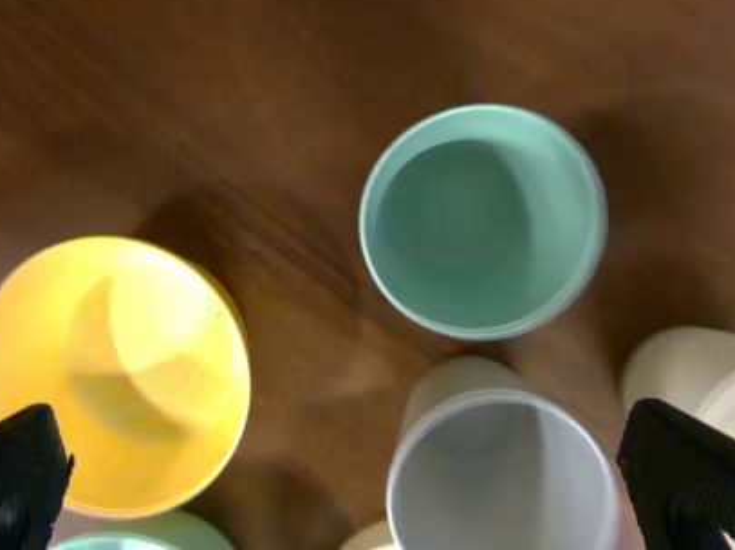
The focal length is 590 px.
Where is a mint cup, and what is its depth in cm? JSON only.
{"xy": [483, 201], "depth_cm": 25.9}
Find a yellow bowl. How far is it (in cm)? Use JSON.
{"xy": [109, 341], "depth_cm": 28.4}
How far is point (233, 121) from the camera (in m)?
0.28
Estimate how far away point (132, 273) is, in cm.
27.9
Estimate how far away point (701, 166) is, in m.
0.26
